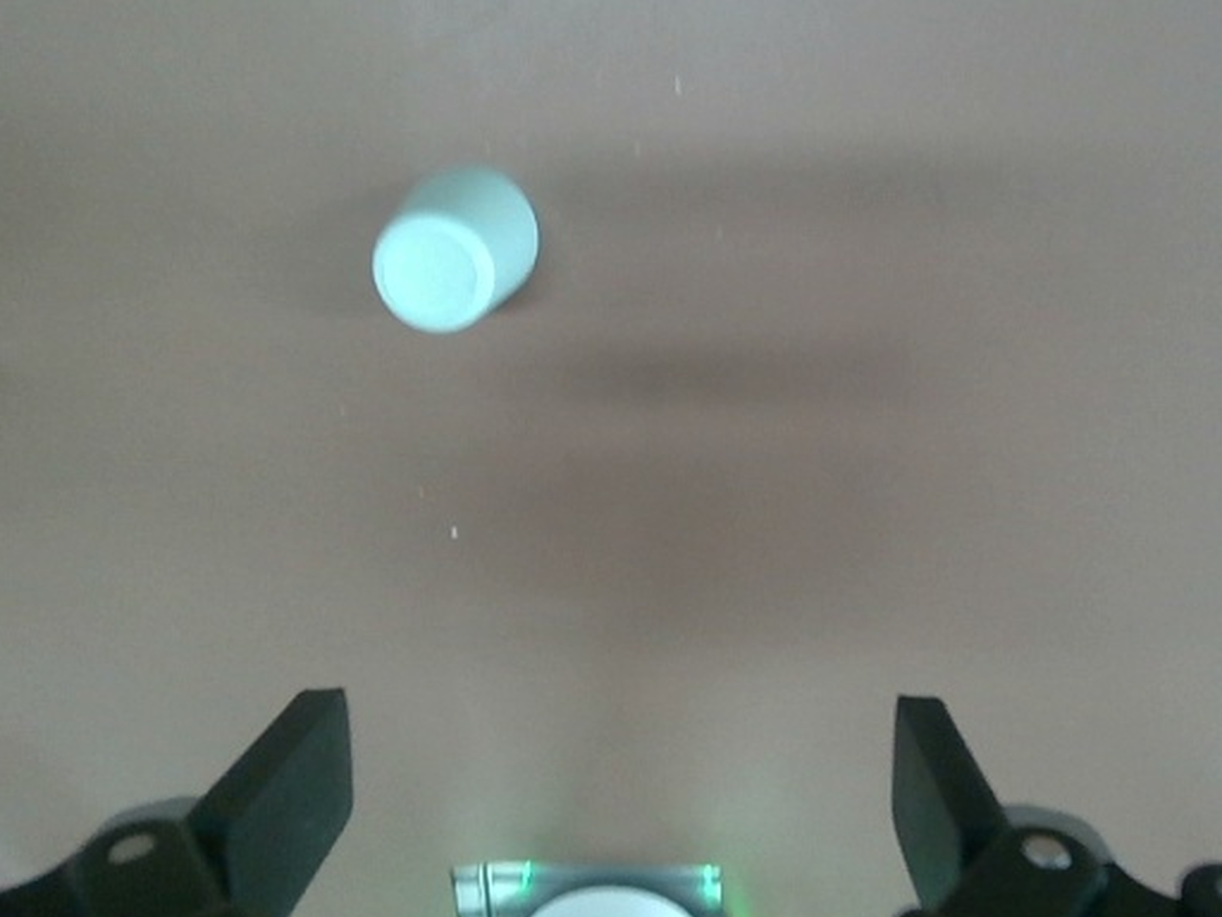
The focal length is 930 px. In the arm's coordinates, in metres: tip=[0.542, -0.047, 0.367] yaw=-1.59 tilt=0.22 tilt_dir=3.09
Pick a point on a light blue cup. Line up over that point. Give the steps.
Light blue cup: pixel (457, 251)
Where the gripper would land: (671, 270)
Gap right in the image ≈ -0.095 m
Gap up in the image ≈ 0.028 m
Image right, in the arm's axes = (cos(yaw), sin(yaw)) = (cos(-1.59), sin(-1.59)) = (-0.019, -1.000)
Image up, in the arm's axes = (-sin(yaw), cos(yaw)) = (1.000, -0.019)
Move = gap right * image right + gap up * image up = -0.095 * (-0.019, -1.000) + 0.028 * (1.000, -0.019) = (0.030, 0.094) m
Goal = tip + move = (0.542, -0.047) + (0.030, 0.094) = (0.572, 0.047) m
Length of the move = sqrt(0.030^2 + 0.094^2) = 0.099 m
Lined up before moving (within 0.02 m)? 0.099 >= 0.02, so no
